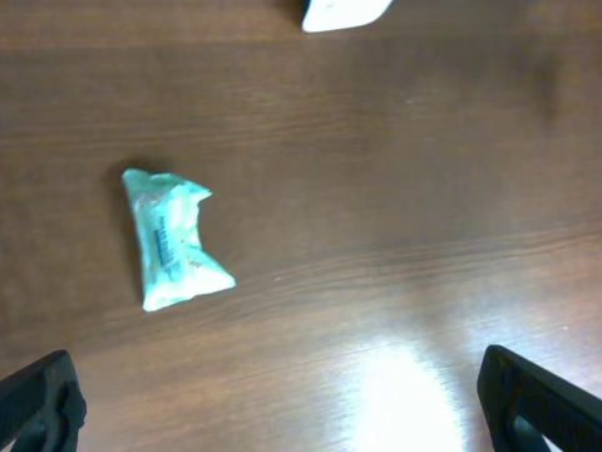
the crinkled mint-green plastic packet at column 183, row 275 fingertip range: 270 millimeters
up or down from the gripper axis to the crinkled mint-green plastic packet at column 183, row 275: down
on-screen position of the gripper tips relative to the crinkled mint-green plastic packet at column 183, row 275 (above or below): below
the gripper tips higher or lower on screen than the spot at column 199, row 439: higher
